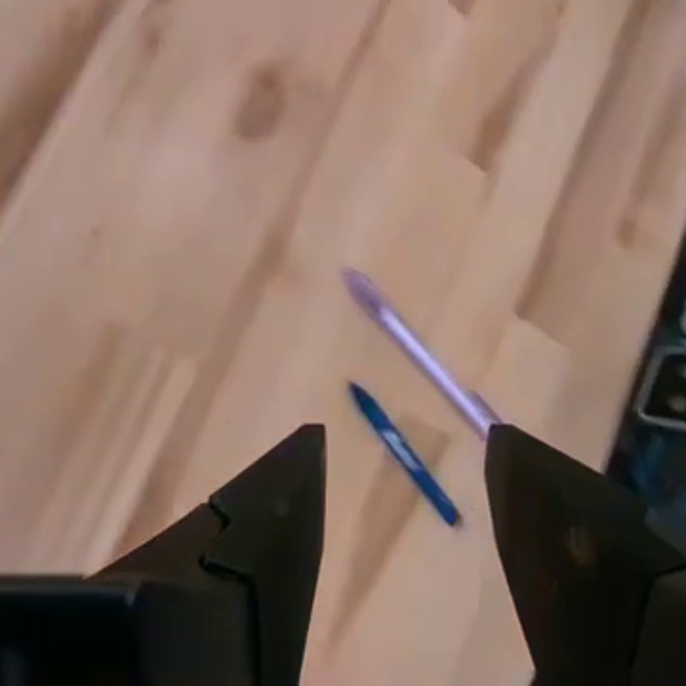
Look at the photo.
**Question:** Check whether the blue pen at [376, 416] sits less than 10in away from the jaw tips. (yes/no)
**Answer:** Yes.

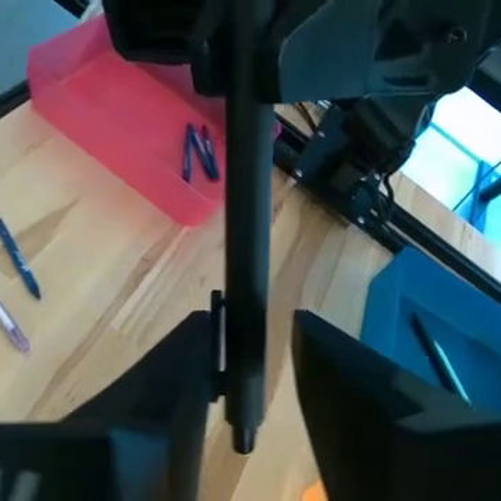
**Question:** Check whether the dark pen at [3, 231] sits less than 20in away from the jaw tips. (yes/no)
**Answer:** Yes.

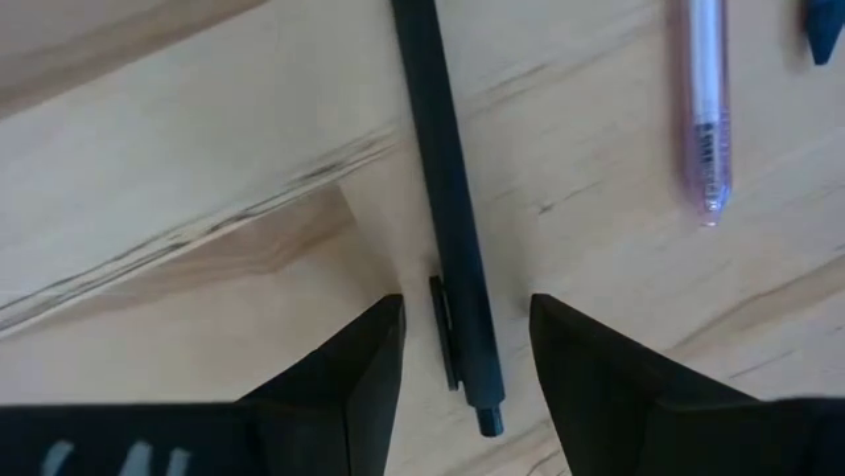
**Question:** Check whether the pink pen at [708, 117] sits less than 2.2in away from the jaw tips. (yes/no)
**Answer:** No.

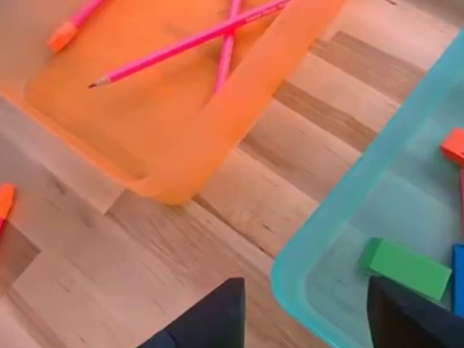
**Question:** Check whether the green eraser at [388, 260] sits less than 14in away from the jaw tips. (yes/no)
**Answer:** Yes.

